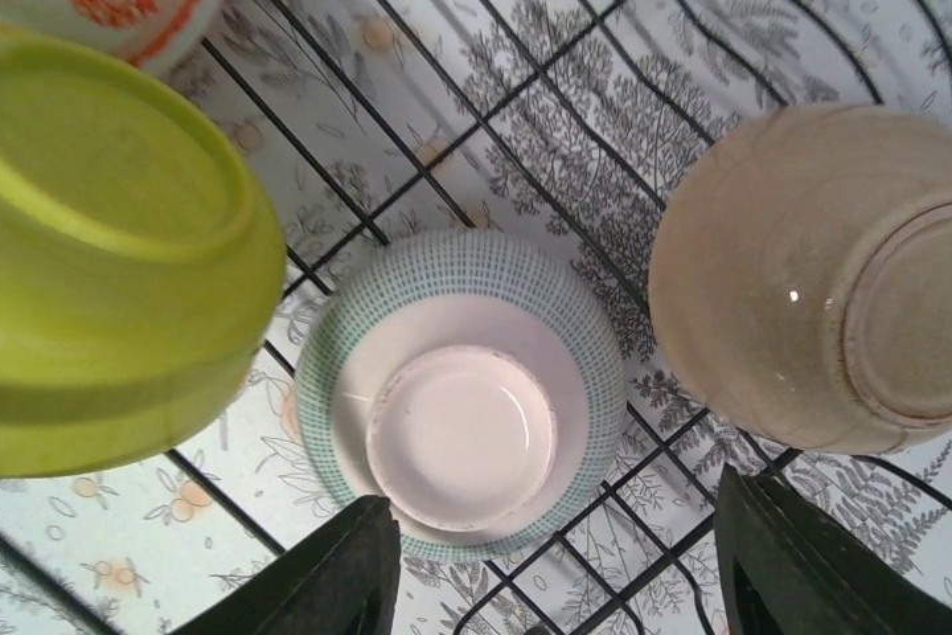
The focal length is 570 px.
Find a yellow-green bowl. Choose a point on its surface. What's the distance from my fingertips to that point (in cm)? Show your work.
Where the fingertips would meet: at (554, 524), depth ≈ 9.5 cm
Yellow-green bowl: at (134, 241), depth ≈ 11.5 cm
Forward = object depth − fingertip depth = 11.5 − 9.5 = 2.0 cm
Right of the fingertips ≈ -8.6 cm
Down from the fingertips ≈ -5.1 cm
Distance = √(forward² + right² + down²) = √(2.0² + (-8.6)² + (-5.1)²) = 10.2 cm
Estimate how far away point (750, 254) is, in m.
0.153
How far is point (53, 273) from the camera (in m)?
0.106
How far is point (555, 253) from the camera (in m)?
0.223
